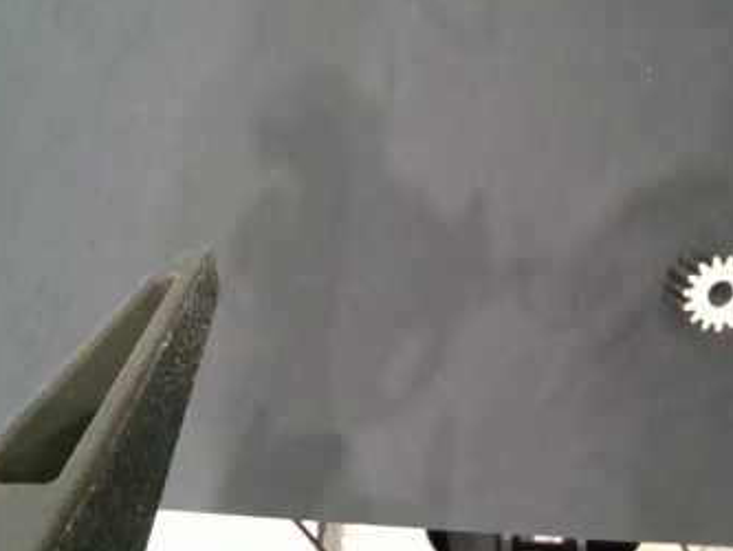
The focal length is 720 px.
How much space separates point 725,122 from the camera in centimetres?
36.8

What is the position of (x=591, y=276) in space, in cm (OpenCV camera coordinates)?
(12.5, 0.1, 38.7)

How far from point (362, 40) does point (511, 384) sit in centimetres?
20.1

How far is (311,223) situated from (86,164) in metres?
0.113

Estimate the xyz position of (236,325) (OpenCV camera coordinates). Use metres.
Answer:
(-0.069, 0.027, 0.390)

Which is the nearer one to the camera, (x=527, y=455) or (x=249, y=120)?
(x=249, y=120)

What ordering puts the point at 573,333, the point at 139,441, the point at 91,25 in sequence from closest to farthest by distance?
the point at 139,441, the point at 91,25, the point at 573,333

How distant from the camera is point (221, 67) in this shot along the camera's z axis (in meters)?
0.357

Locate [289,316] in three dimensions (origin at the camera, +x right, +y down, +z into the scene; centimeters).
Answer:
(-4.0, 2.2, 38.9)

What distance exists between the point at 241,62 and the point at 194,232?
88 millimetres

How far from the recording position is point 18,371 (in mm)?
392

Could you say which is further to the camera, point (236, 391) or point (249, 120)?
point (236, 391)

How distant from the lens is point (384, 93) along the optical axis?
0.362 meters

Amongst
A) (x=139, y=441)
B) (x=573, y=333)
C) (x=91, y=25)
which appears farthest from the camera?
(x=573, y=333)

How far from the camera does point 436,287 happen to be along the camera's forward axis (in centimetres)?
38.7

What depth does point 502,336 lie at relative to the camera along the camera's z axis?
39.4 centimetres

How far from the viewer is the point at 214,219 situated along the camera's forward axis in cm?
37.5

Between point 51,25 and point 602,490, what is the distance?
1.268ft

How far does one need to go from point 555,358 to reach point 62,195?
273 millimetres

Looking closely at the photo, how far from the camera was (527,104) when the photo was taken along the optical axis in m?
0.364

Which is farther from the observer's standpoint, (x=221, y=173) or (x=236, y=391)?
(x=236, y=391)

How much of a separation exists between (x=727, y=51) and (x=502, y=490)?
273 mm

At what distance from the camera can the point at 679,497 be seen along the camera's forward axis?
0.420 metres
